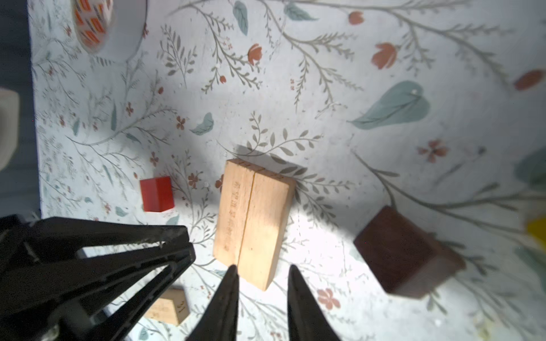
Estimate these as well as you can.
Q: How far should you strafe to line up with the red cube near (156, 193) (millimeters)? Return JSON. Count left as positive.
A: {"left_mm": 97}
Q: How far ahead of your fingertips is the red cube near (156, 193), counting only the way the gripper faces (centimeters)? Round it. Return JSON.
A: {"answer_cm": 9}
